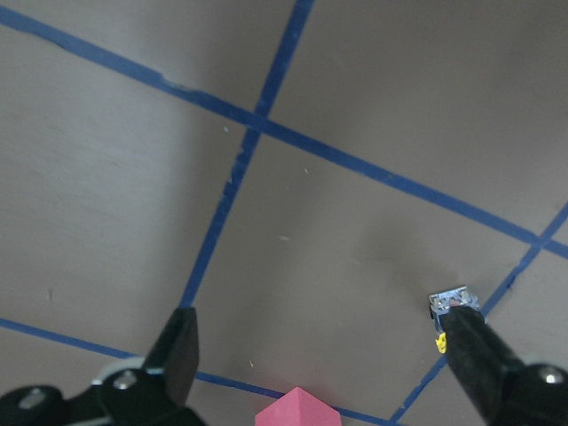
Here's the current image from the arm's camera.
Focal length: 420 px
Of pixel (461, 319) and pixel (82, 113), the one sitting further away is pixel (82, 113).
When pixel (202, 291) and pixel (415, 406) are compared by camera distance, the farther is pixel (415, 406).
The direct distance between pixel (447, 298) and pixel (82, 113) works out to 0.308 metres.
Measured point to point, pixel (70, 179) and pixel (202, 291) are 0.129 metres apart.
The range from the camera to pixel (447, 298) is 0.346 metres.
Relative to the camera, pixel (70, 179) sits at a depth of 0.285 metres.
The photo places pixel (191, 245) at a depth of 0.315 metres.
